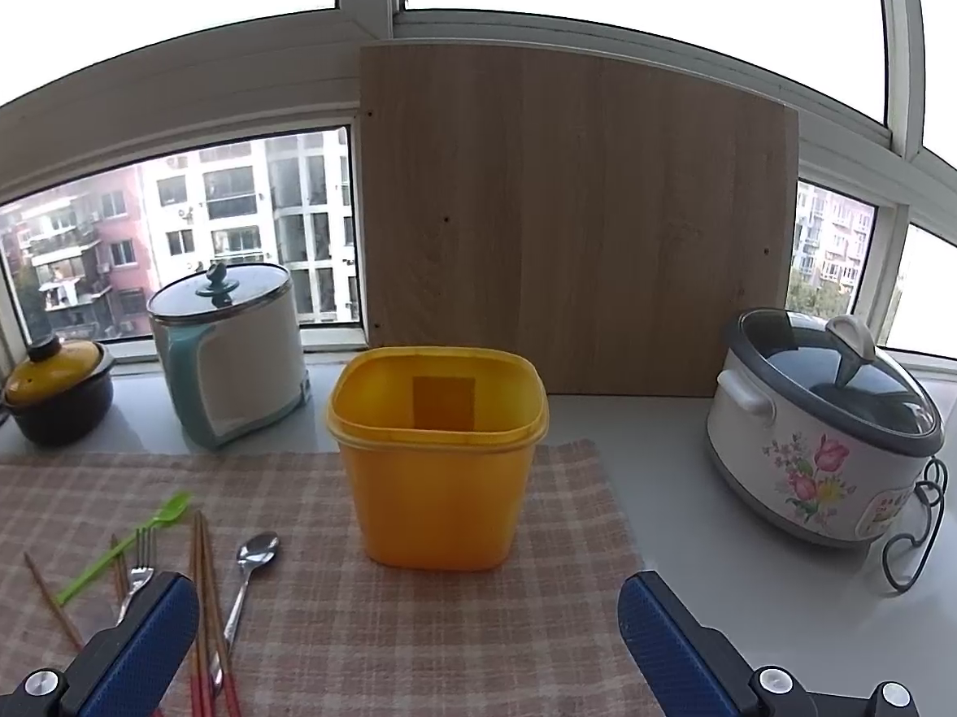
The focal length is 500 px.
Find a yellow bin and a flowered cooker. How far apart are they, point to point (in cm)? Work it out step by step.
Yellow bin: pixel (437, 475), depth ≈ 31.0 cm
Flowered cooker: pixel (825, 427), depth ≈ 30.1 cm
Difference in the image plane ≈ 32.0 cm
Depth difference = 31.0 - 30.1 = 0.9 cm
Straight-line distance = √(difference in the image plane² + depth difference²) = √(32.0² + 0.9²) = 32.0 cm
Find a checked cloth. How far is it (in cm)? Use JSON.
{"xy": [419, 703], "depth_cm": 29.1}
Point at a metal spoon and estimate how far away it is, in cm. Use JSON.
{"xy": [248, 581], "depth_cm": 37.4}
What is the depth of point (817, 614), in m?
0.30
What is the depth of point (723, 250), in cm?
49.5
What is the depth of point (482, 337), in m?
0.56
